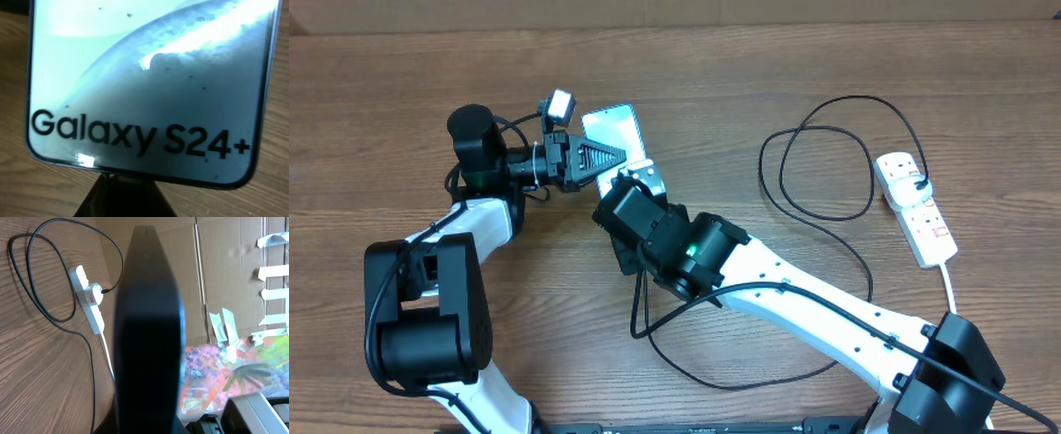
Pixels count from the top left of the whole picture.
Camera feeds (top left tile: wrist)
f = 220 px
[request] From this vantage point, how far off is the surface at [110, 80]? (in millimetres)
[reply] Looks like 65 mm.
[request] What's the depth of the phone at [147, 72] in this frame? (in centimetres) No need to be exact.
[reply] 6 cm from the camera.
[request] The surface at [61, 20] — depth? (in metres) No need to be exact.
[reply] Its depth is about 0.07 m.
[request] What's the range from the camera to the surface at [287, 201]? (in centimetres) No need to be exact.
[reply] It's 24 cm away.
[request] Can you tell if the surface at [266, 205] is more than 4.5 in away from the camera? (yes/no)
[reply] Yes
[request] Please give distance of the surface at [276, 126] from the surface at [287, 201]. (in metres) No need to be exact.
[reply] roughly 0.08 m
